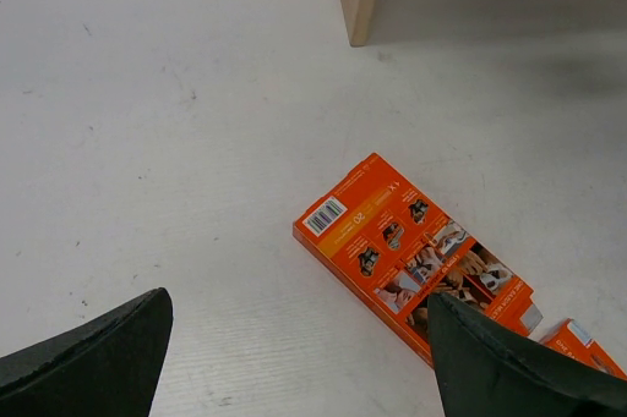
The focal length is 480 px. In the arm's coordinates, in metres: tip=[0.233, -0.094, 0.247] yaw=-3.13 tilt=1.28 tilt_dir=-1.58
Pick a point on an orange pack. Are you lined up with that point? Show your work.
Orange pack: pixel (375, 229)
Where the gripper would land if it went straight down: (288, 383)
Gap right in the image ≈ 0.064 m
Gap up in the image ≈ 0.119 m
Image right, in the arm's axes = (cos(yaw), sin(yaw)) = (cos(-3.13), sin(-3.13)) = (-1.000, -0.012)
Image up, in the arm's axes = (-sin(yaw), cos(yaw)) = (0.012, -1.000)
Move = gap right × image right + gap up × image up = 0.064 × (-1.000, -0.012) + 0.119 × (0.012, -1.000) = (-0.063, -0.120) m
Target = tip + move = (0.233, -0.094) + (-0.063, -0.120) = (0.170, -0.214) m
Distance to move = √((-0.063)² + (-0.120)²) = 0.136 m
Lined up (within 0.02 m)? 0.136 ≥ 0.02, so no
